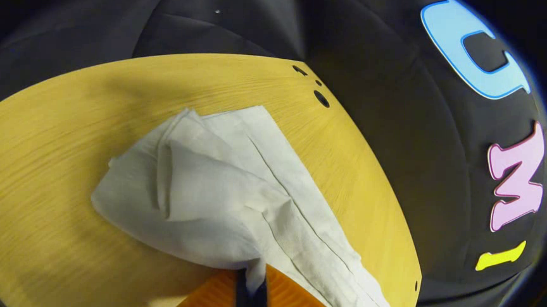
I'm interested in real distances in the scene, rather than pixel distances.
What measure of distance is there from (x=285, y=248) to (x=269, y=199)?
51mm

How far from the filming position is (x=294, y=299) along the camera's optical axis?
0.075m

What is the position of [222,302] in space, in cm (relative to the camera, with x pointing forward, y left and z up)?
(6.6, 2.2, -7.6)

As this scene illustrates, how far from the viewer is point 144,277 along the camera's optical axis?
0.078m

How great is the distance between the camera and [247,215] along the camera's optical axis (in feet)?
0.481

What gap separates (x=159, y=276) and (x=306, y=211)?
5.99 inches

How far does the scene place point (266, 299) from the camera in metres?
0.074

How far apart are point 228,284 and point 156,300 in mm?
49

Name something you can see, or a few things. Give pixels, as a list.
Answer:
- white trousers (221, 195)
- wooden table (37, 169)

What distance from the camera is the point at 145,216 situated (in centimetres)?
9.5

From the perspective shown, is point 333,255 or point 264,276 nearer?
point 264,276

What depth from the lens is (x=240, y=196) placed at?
144 millimetres

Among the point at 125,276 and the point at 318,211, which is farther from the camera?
the point at 318,211

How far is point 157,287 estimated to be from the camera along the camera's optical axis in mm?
79

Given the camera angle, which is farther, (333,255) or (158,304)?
(333,255)

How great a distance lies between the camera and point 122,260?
2.93 inches

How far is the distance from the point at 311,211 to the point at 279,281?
11.4 centimetres

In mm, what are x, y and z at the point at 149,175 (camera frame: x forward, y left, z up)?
(108, 77, -13)
